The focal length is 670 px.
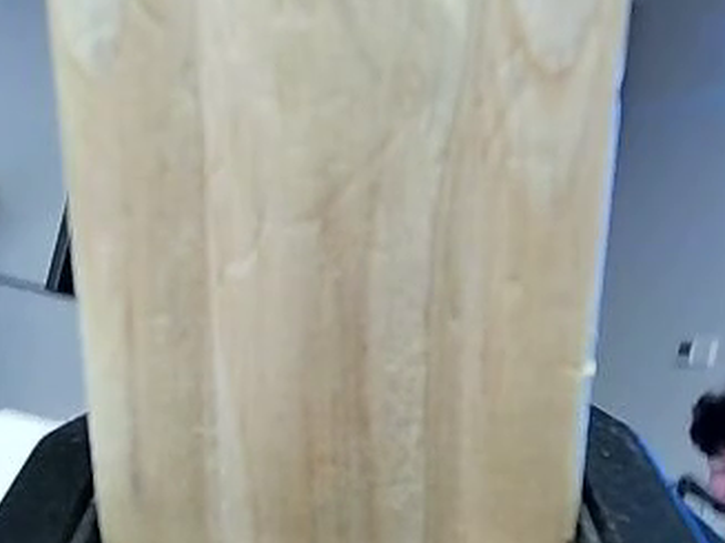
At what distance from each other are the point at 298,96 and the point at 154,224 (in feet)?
0.053

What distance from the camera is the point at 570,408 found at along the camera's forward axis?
2.31 inches

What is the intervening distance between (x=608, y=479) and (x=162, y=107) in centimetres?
5.4

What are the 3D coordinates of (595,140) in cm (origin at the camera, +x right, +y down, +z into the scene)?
(2.0, -1.1, 5.9)

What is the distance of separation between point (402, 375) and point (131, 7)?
3.7 centimetres

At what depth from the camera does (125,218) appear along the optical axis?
5.8 cm

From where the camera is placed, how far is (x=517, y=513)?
0.192ft

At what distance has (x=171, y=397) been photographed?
0.189 ft

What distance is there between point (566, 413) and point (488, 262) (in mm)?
15

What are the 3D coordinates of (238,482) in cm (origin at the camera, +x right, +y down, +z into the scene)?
(-1.1, 1.9, 5.8)

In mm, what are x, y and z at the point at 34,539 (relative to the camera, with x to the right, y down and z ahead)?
(-29, 24, 57)

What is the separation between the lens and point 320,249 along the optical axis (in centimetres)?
5.7

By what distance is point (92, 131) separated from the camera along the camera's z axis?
5.8 cm

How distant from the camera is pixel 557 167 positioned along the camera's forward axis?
58mm

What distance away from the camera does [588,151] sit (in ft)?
0.192

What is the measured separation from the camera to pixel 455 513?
0.058 m

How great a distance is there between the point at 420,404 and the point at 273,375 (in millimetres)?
13
